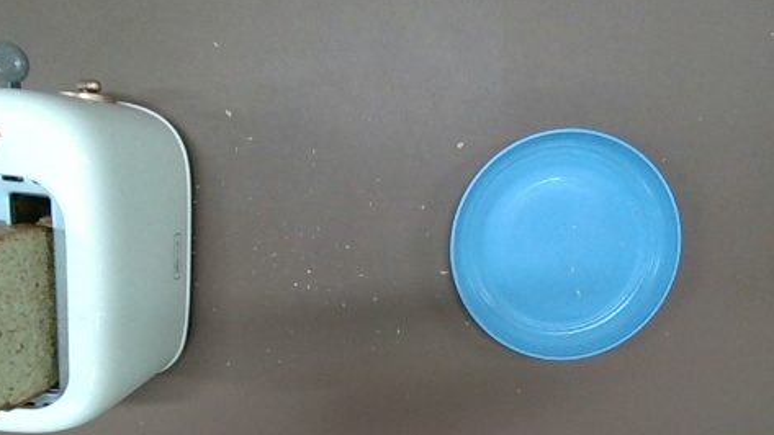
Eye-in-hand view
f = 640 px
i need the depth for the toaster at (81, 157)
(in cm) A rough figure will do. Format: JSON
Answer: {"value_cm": 38}
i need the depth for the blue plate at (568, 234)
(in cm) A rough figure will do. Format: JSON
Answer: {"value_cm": 56}
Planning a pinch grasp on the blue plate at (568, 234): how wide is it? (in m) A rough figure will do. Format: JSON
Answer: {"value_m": 0.20}
